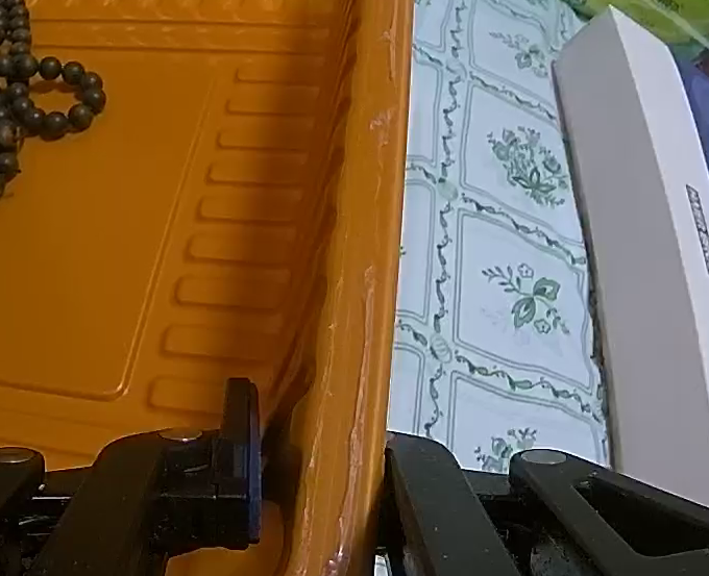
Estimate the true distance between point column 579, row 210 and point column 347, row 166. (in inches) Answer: 12.0 inches
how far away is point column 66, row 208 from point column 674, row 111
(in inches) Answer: 13.8 inches
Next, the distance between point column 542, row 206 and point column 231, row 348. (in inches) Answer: 10.1 inches
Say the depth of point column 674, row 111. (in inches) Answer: 16.4 inches
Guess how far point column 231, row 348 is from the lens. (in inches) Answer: 6.9 inches
